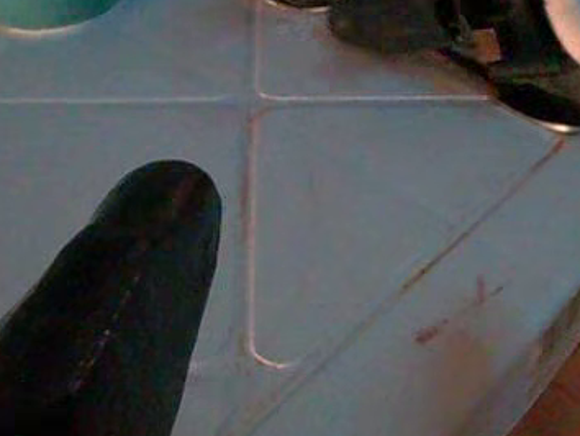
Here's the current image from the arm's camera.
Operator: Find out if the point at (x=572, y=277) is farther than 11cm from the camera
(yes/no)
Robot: yes
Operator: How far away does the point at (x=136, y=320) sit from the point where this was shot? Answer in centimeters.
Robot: 7.3cm
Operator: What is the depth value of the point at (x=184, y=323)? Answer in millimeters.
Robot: 89mm
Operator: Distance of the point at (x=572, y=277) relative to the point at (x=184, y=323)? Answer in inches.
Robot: 4.1in
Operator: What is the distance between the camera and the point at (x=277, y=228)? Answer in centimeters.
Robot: 17.8cm
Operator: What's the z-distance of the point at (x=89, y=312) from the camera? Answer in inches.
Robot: 2.7in
